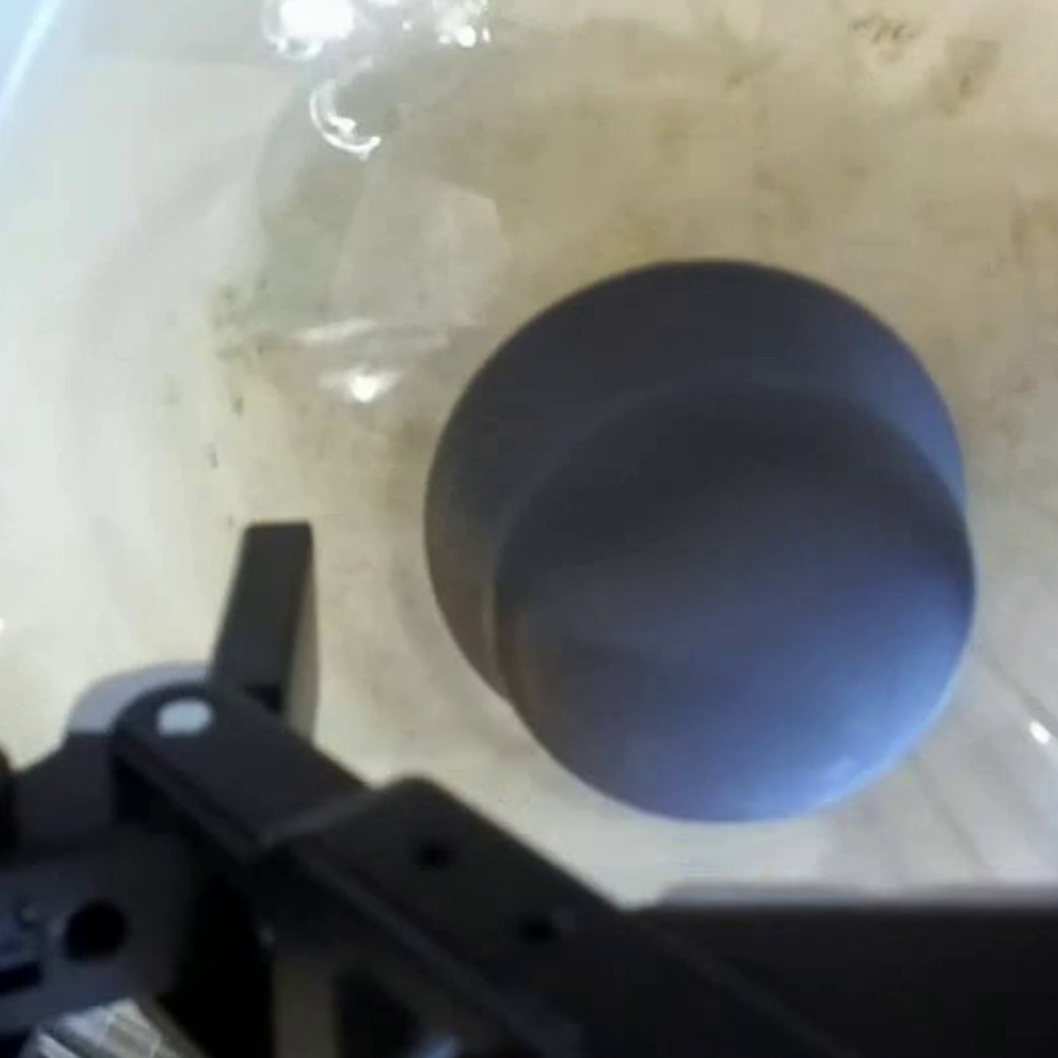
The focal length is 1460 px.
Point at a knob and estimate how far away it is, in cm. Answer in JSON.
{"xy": [725, 554], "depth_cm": 15.5}
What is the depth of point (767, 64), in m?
0.255
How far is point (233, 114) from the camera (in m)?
0.257
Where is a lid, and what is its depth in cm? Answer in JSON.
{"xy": [673, 120], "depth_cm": 25.8}
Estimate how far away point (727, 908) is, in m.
0.096
